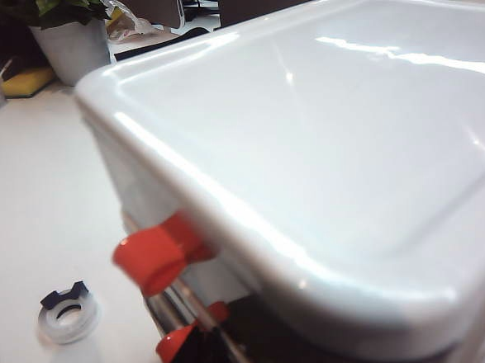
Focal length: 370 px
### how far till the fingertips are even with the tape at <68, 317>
approx. 17.6 centimeters

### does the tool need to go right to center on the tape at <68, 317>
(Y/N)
N

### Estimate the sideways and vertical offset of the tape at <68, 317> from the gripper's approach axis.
15.6 centimeters to the left; 19.8 centimeters down

